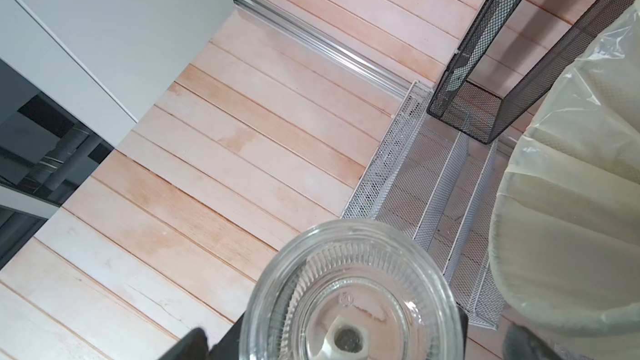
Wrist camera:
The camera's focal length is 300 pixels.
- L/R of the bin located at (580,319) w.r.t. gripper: right
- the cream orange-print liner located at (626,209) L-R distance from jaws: right 251 mm
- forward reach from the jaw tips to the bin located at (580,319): 43 mm
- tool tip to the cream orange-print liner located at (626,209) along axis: 183 mm
